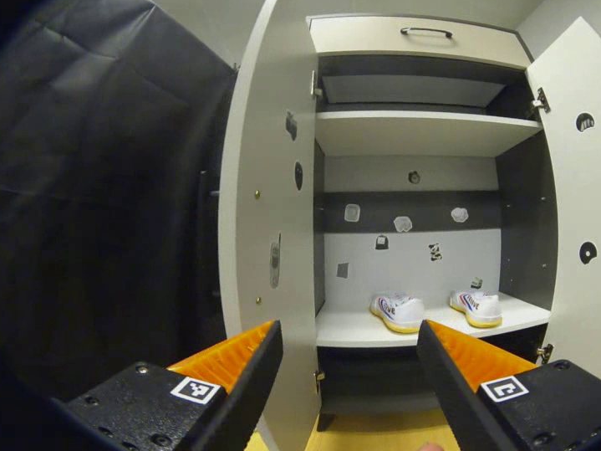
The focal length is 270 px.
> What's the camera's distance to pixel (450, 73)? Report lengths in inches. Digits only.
16.4
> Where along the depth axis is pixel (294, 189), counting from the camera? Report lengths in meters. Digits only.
0.318
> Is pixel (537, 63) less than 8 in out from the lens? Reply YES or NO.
NO
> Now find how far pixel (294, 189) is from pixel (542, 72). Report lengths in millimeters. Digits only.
533
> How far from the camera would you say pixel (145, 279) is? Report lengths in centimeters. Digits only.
58.7
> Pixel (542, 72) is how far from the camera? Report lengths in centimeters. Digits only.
26.1
